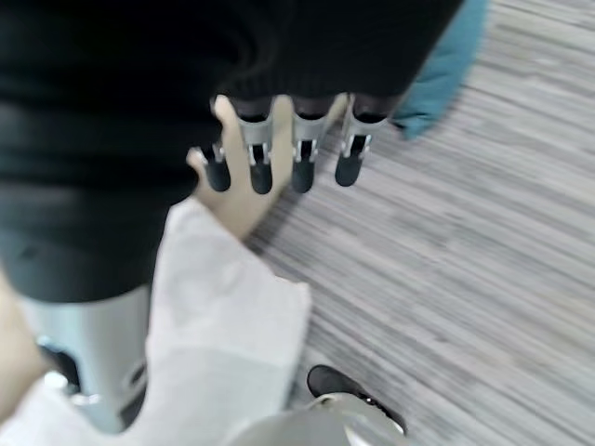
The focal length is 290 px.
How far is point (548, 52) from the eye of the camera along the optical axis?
28.64 inches

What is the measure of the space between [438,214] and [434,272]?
5.33 inches

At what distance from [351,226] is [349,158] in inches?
21.78

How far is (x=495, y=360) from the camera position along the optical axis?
546 mm

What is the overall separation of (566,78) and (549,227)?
0.399m

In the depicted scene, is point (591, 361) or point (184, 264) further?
point (591, 361)

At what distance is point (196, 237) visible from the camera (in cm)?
35.9

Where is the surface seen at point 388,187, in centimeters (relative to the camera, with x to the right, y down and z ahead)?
(25.0, -11.9, 70.1)

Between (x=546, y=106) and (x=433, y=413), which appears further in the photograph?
(x=546, y=106)

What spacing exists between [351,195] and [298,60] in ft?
2.183

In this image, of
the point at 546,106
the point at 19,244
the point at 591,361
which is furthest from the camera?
the point at 546,106

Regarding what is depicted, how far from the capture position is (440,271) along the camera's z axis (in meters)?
0.615

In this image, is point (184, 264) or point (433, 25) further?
point (184, 264)

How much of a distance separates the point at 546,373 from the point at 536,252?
230 millimetres

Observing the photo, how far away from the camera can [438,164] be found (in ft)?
2.282

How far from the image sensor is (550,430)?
496mm

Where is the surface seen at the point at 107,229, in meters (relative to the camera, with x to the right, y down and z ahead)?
(-0.032, -0.001, 0.054)

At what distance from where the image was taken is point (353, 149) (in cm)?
14.0

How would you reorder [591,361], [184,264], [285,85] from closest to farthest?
[285,85] → [184,264] → [591,361]

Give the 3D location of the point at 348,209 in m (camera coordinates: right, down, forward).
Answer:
(0.155, -0.066, 0.701)

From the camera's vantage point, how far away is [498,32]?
777mm

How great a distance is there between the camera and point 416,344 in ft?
1.898

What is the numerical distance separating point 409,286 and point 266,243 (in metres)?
0.331
